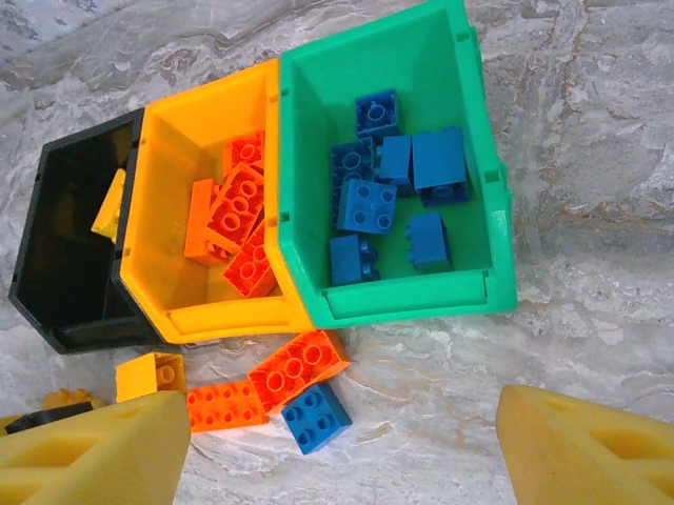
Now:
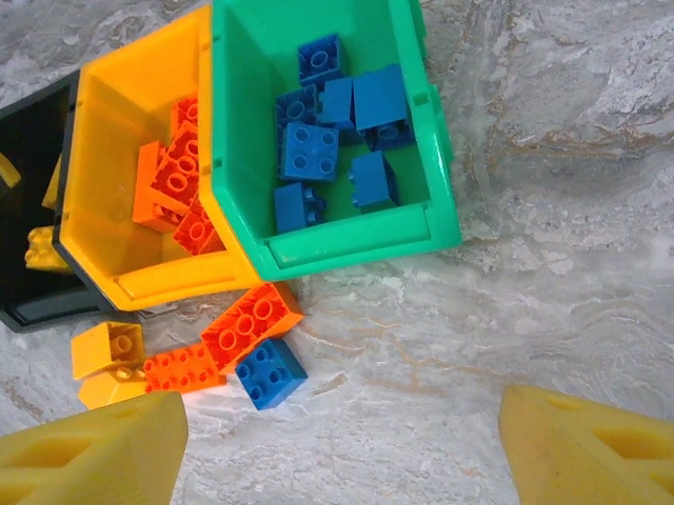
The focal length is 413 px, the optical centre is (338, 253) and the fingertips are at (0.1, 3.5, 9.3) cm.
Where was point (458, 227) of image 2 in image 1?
[515, 294]
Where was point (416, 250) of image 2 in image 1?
[471, 312]
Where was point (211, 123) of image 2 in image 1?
[278, 176]
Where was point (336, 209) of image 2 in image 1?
[387, 260]
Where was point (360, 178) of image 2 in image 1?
[418, 237]
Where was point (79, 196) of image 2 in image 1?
[139, 232]
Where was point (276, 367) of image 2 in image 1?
[324, 413]
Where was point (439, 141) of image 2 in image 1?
[507, 216]
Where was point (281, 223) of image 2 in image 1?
[337, 273]
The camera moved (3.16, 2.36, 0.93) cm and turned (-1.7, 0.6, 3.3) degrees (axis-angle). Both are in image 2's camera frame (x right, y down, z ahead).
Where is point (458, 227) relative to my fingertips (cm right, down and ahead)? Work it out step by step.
In image 1: (515, 294)
Lens distortion: small
With the camera's turn undone = (515, 294) rotated by (1.7, -0.6, -3.3) degrees = (511, 271)
Parallax in x = 511 − 458 = 53 px
Pixels from centre = 511 − 338 = 173 px
Depth = (focal length × move right − pixels from centre × move ahead) / parallax = (413 × 3.16 − 173 × 0.93) / 53 = (1305.08 − 160.89) / 53 = 1144.19 / 53 = 21.6 cm
Right of the camera = (x − centre x) × depth / focal length = (458 − 338) × 21.6 / 413 = 6.3 cm
Down from the camera = (y − centre y) × depth / focal length = (227 − 253) × 21.6 / 413 = -1.4 cm
From the fingertips = (right, down, depth) − fingertips = (6.3, -1.4, 21.6) − (0.1, 3.5, 9.3) = (6.2, -4.9, 12.3) cm
Is that point where the fingertips would close? no
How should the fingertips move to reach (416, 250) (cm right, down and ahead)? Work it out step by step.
In image 1: (471, 312)
Lens distortion: small
With the camera's turn undone = (471, 312) rotated by (1.7, -0.6, -3.3) degrees = (469, 292)
Parallax in x = 469 − 416 = 53 px
Pixels from centre = 469 − 338 = 131 px
Depth = (focal length × move right − pixels from centre × move ahead) / parallax = (413 × 3.16 − 131 × 0.93) / 53 = (1305.08 − 121.83) / 53 = 1183.25 / 53 = 22.3 cm
Right of the camera = (x − centre x) × depth / focal length = (416 − 338) × 22.3 / 413 = 4.2 cm
Down from the camera = (y − centre y) × depth / focal length = (250 − 253) × 22.3 / 413 = -0.2 cm
From the fingertips = (right, down, depth) − fingertips = (4.2, -0.2, 22.3) − (0.1, 3.5, 9.3) = (4.1, -3.7, 13.0) cm
Is that point where the fingertips would close? no
